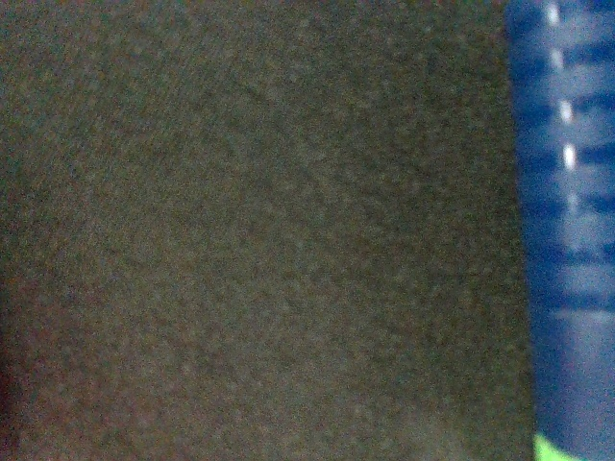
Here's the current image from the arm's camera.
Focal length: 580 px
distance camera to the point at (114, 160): 0.062 m
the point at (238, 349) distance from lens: 0.061 m
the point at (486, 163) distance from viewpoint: 0.060 m
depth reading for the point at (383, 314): 0.061 m
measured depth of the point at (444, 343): 0.061 m
